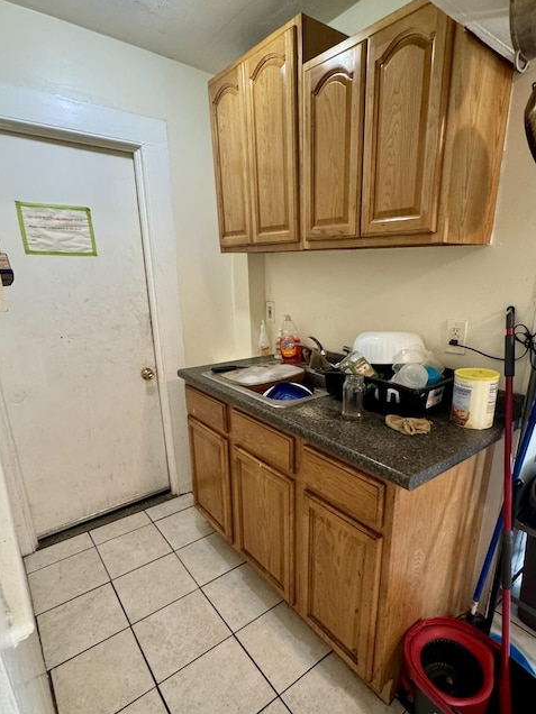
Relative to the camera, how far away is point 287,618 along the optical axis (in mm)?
1506

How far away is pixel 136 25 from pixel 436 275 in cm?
172

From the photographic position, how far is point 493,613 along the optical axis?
4.22ft

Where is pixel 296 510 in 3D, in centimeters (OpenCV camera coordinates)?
(11, 57, 134)

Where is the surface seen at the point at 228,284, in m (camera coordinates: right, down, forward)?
(-0.23, -0.45, 2.48)

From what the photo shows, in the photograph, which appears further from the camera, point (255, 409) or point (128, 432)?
point (128, 432)

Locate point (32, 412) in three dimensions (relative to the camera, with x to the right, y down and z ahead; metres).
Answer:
(-1.18, 0.30, 2.02)

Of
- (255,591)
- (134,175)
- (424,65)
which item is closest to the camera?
(424,65)

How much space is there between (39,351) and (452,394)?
6.36ft

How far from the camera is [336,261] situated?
6.24ft

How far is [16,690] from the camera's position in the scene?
19.6 inches

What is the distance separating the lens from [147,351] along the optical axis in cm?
230

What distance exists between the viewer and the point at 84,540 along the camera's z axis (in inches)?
82.3

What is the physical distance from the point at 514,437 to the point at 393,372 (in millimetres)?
499

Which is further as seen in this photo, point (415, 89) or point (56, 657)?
point (56, 657)

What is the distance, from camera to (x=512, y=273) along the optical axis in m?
1.26

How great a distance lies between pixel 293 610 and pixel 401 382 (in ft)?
3.46

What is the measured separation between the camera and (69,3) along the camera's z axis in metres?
1.72

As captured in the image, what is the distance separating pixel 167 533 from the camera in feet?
6.90

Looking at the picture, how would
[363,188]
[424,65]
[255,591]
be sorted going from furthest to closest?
1. [255,591]
2. [363,188]
3. [424,65]

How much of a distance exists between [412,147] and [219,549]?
77.8 inches

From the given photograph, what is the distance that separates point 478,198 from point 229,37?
147 centimetres

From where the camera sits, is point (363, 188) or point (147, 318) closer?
point (363, 188)
